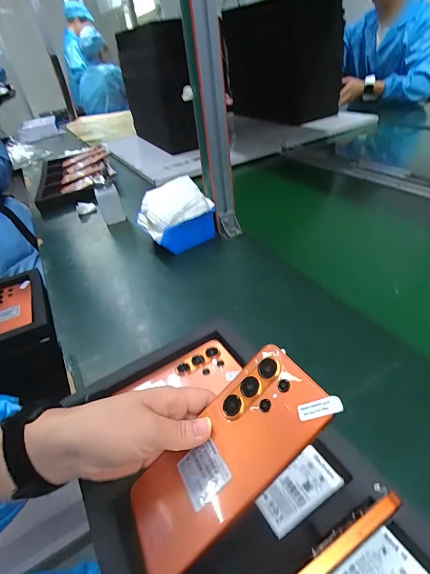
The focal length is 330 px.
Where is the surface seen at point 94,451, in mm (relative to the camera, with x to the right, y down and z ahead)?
(-85, 116, 231)

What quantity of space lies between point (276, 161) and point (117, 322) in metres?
0.916

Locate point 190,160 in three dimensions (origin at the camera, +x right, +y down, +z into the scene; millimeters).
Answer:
(-83, -421, 1094)

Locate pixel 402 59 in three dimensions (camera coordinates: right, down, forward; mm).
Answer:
(861, -1042, 1506)

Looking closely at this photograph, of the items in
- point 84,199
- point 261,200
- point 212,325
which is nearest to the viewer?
point 212,325

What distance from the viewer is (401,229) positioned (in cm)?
157.1

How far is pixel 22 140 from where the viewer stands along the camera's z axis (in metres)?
1.565

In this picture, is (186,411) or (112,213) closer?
(186,411)

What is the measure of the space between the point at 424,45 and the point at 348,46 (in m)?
0.334

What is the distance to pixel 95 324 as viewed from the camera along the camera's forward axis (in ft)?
1.697

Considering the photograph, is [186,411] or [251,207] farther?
[251,207]

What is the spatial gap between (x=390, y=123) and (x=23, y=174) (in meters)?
1.681

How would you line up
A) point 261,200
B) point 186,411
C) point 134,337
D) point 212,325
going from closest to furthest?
point 186,411, point 212,325, point 134,337, point 261,200

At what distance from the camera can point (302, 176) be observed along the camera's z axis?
128.4 cm

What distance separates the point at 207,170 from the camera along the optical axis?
0.660 m

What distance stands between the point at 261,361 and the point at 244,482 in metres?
0.085

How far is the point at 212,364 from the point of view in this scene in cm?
39.3

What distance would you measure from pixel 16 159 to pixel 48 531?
4.799 ft

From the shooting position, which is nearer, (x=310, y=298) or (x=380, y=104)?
(x=310, y=298)

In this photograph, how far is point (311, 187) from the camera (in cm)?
134.1

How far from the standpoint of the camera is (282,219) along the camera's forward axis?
1437 millimetres

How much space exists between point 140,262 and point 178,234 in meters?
0.092

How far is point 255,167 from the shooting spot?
3.853 feet
